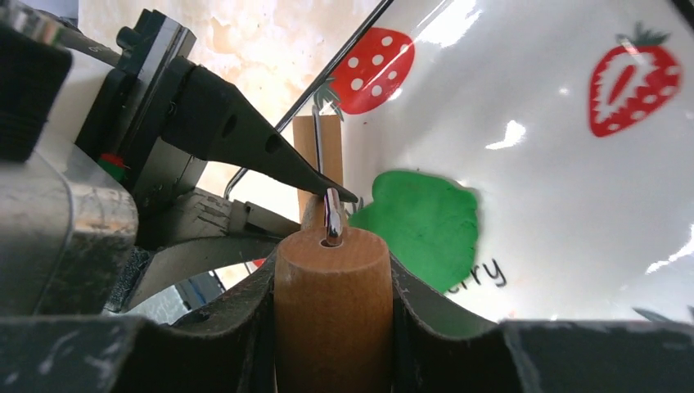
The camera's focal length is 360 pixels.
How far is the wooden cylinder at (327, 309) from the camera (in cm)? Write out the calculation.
Actual size ≈ 2.6 cm
Edge pixels: (275, 309), (392, 309)
Size in the image = 392 − 275 = 117 px
Depth = focal length × actual size / size in the image = 360 × 2.6 / 117 = 8.0 cm
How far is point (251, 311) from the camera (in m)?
0.075
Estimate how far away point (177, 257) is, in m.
0.117
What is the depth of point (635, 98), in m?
0.150
